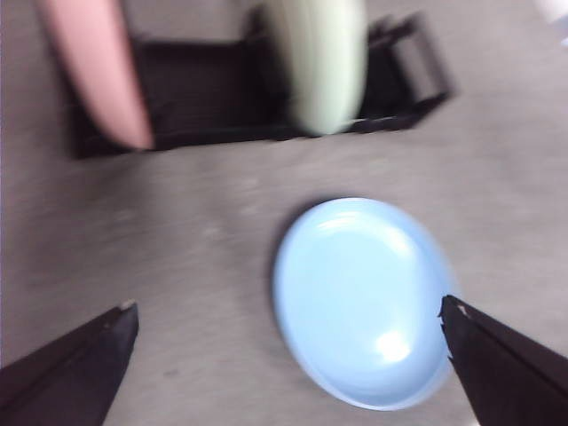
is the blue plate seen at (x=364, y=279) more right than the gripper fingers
Yep.
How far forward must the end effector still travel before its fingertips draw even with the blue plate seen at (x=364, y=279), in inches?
10.4
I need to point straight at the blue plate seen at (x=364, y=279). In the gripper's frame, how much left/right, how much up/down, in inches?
right: 3.0, down: 5.5
